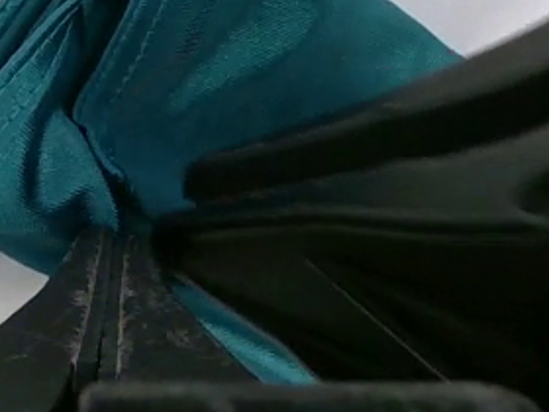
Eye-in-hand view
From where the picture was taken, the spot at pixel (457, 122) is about 0.123 m away.
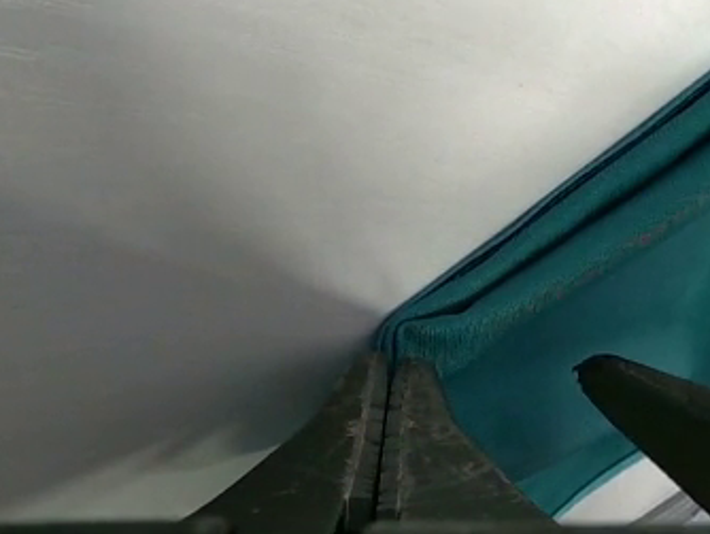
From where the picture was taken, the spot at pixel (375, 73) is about 0.111 m away.
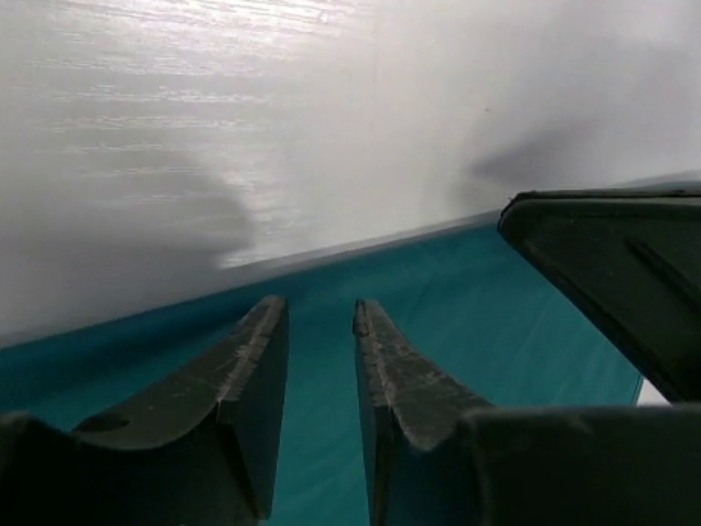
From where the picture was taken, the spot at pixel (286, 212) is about 0.161 m away.
